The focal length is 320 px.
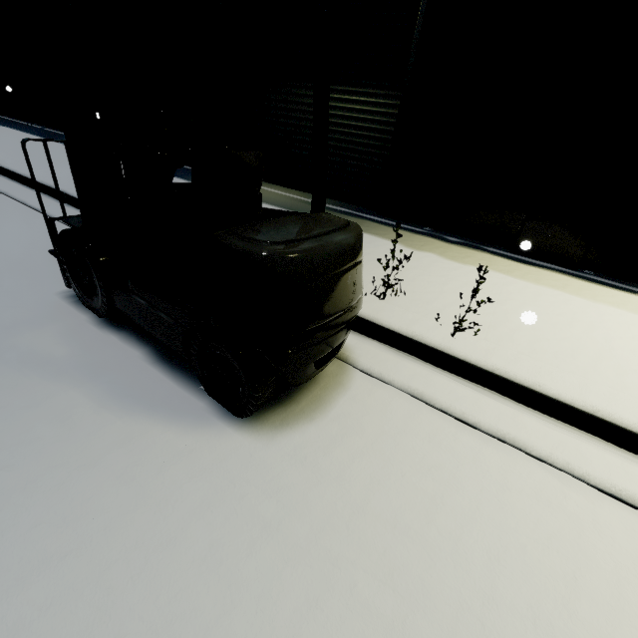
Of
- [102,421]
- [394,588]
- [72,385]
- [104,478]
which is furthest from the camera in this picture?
[72,385]

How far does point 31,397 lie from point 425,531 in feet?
7.98

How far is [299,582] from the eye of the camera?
136 centimetres

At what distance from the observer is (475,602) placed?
138cm

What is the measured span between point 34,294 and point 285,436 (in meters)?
2.77

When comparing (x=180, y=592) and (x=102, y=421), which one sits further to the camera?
(x=102, y=421)

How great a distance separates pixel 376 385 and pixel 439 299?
1.39 meters

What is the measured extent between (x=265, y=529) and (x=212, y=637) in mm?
404

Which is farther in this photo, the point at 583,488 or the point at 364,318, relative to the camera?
the point at 364,318

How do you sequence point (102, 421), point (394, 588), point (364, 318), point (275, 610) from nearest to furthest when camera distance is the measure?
point (275, 610) → point (394, 588) → point (102, 421) → point (364, 318)

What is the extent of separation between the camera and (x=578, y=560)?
1.58 metres

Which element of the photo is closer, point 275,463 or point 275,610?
point 275,610

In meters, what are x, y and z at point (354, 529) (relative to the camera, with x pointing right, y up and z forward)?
(0.17, -1.04, 1.58)

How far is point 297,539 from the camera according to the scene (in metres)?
1.50

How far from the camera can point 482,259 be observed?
4773 millimetres

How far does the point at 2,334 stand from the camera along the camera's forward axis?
2.43 m

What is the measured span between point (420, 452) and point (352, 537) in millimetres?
703

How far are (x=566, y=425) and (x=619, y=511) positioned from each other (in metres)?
0.56

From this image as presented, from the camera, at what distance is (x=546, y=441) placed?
6.94ft

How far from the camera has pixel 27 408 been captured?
6.31ft

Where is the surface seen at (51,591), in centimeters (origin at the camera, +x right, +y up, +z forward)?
(-104, -106, 124)

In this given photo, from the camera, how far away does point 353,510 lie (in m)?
1.65

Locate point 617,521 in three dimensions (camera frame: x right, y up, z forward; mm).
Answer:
(1681, -1142, 1796)
